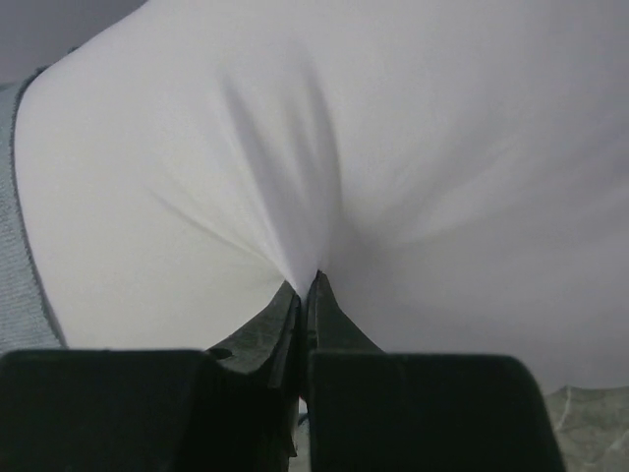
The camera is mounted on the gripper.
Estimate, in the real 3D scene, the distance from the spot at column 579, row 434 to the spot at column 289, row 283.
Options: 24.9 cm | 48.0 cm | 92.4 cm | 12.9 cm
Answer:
24.9 cm
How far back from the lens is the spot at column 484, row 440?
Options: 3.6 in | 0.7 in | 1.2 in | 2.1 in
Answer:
1.2 in
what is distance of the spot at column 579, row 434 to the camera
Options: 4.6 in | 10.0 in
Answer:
10.0 in
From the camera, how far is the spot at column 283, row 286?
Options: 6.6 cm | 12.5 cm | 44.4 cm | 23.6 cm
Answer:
12.5 cm
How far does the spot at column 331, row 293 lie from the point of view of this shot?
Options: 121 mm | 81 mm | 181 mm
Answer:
121 mm
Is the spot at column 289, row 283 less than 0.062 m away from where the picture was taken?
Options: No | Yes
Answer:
No
